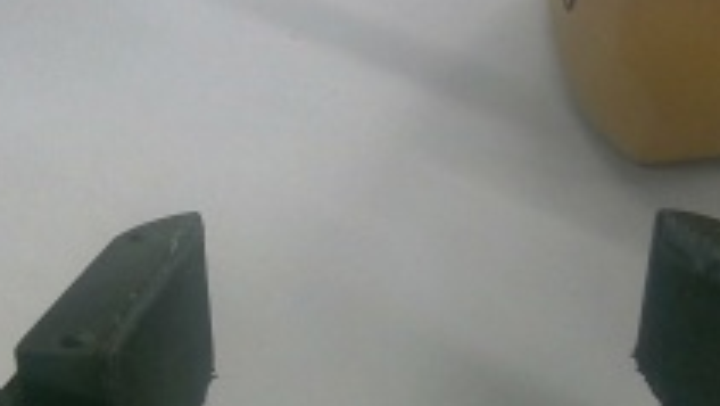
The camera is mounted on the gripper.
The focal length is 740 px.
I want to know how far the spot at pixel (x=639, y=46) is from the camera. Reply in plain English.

Depth: 13.0 centimeters.

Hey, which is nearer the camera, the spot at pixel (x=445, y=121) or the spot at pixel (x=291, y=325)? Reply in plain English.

Pretty sure it's the spot at pixel (x=291, y=325).

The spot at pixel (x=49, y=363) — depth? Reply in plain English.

The depth is 6.8 centimeters.

